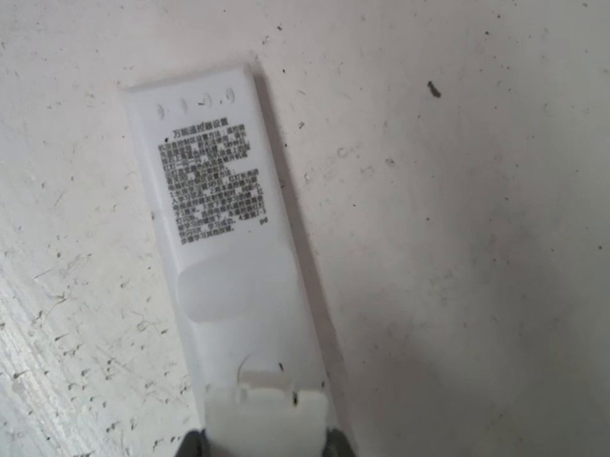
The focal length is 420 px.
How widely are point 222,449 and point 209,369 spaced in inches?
2.40

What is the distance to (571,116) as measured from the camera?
204 mm

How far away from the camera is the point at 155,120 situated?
0.143 meters

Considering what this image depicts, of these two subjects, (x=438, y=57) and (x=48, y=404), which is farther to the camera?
(x=438, y=57)

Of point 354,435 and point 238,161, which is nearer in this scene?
point 238,161

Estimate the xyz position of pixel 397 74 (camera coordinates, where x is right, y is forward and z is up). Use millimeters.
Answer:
(39, 184, 62)

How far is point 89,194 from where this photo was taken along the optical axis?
15.4cm

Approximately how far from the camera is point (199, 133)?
0.480 feet

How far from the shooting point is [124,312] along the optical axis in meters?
0.156

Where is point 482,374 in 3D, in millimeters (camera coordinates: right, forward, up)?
(74, 191, -57)

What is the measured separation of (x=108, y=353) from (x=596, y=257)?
0.212 metres

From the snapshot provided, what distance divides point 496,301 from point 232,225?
0.120 meters

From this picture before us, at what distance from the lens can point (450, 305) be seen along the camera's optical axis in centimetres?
18.8

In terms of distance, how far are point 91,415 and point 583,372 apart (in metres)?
0.206

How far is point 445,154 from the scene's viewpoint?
0.189 metres

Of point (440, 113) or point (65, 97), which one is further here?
point (440, 113)

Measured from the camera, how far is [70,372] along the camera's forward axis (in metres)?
0.151

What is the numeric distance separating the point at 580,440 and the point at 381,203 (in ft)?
0.428

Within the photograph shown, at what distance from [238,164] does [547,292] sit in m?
0.146

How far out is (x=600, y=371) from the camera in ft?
0.669

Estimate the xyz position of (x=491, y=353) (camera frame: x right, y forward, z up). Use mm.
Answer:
(78, 192, -49)
